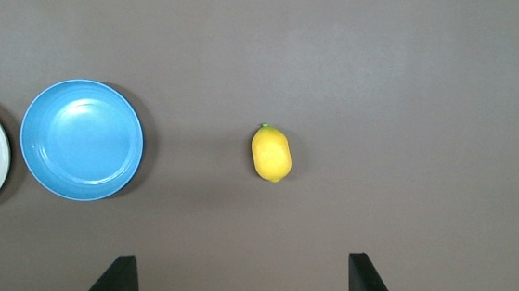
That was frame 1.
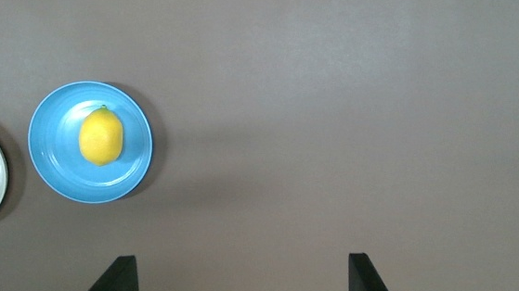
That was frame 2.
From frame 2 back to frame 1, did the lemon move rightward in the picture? yes
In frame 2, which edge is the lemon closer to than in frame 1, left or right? left
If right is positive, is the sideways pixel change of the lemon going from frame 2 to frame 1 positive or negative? positive
